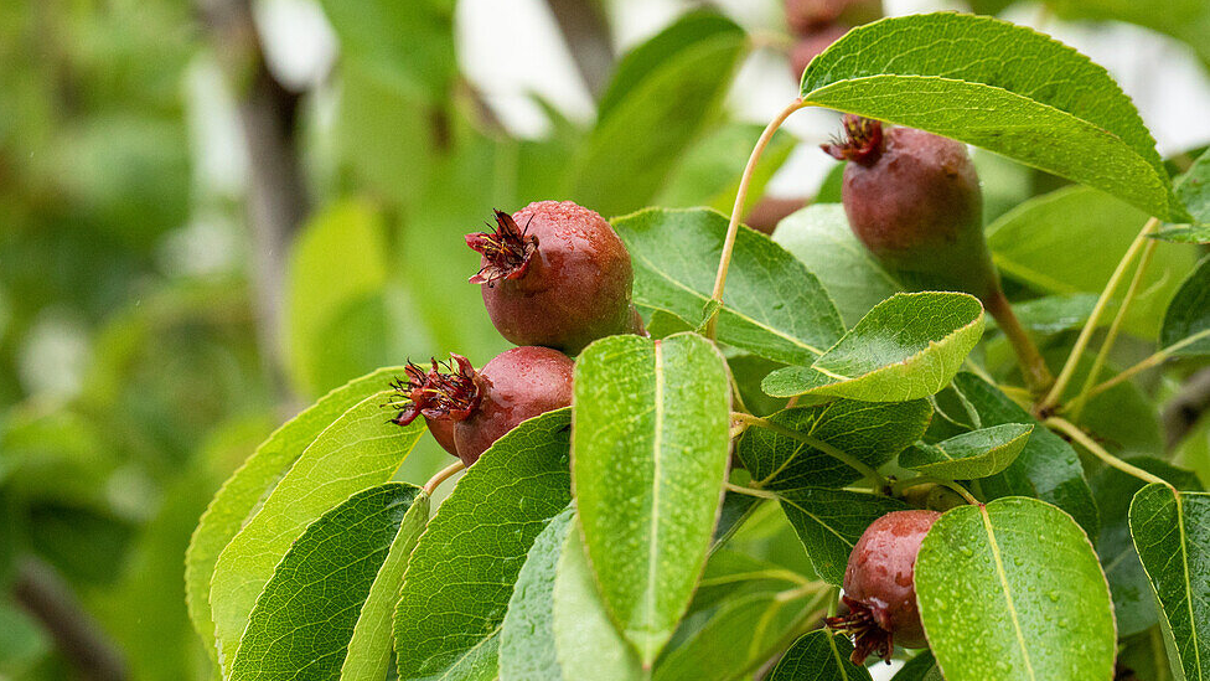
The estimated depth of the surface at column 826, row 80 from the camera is 32.0 cm.
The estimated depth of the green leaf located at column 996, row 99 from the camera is 30.3 cm.
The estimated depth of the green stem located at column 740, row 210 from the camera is 32.7 cm.
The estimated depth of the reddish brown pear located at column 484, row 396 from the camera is 31.0 cm.
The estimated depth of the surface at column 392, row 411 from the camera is 33.1 cm.
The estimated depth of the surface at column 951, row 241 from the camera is 35.2 cm.
